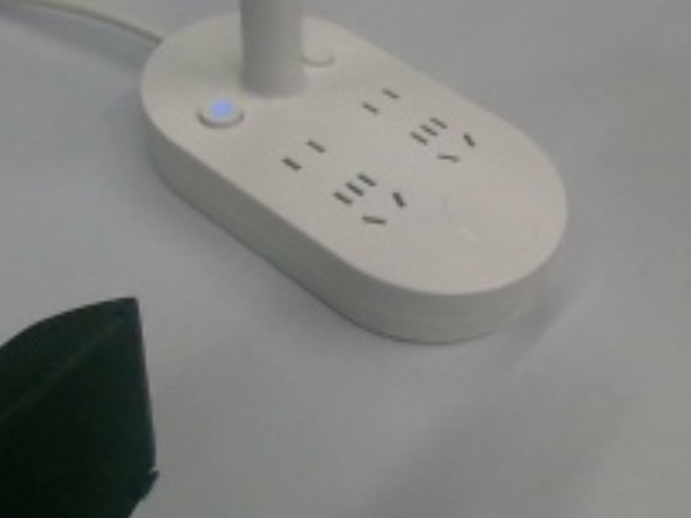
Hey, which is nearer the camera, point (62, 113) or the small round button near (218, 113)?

The small round button near (218, 113)

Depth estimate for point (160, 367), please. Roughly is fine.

Around 248 mm

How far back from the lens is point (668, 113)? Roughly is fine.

Around 349 mm

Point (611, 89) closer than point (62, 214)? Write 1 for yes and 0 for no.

0

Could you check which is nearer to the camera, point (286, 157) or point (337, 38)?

Point (286, 157)

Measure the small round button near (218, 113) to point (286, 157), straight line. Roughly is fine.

Around 32 mm

